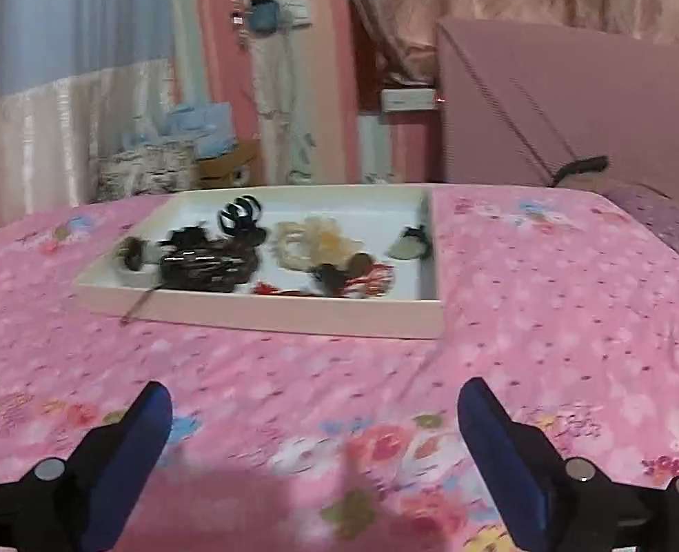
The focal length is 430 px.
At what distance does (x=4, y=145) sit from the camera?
0.588 m

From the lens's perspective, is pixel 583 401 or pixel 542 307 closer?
pixel 583 401

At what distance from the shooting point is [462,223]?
0.444 metres

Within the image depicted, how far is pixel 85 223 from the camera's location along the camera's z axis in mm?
551

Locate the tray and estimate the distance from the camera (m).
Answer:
[242, 314], 0.315 m

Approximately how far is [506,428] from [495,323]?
22.6cm

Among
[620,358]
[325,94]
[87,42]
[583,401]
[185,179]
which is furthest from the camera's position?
[325,94]

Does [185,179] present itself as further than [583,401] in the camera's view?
Yes

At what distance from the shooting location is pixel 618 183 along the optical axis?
37.66 inches

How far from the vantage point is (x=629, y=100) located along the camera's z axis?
921mm

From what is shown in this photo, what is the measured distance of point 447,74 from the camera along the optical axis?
38.28 inches

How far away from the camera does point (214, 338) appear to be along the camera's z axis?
31.5cm

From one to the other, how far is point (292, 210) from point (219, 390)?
0.304m

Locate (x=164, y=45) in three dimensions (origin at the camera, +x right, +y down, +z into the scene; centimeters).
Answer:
(-52.3, -70.0, 107.6)

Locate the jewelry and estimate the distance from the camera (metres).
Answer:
(256, 255), 0.411 metres

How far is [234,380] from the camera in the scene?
0.894 ft

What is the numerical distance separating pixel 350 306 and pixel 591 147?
1.032 m

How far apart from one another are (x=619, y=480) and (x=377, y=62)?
1.135 m

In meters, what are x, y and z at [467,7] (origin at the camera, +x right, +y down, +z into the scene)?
(0.356, -0.715, 0.945)
